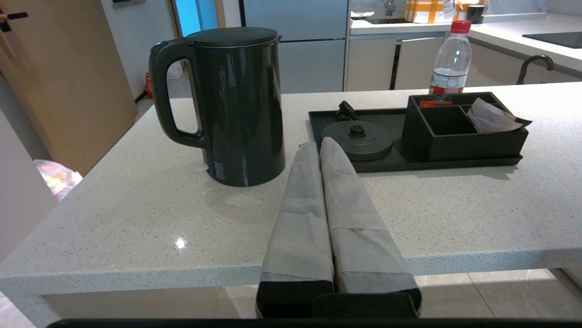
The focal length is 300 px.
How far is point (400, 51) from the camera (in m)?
1.949
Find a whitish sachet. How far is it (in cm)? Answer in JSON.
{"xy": [489, 118], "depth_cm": 50.4}
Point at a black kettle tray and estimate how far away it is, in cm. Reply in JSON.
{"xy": [454, 161], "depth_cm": 51.6}
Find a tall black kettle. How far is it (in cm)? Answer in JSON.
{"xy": [236, 105], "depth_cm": 41.8}
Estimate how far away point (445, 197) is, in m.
0.459
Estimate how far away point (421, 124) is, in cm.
52.8
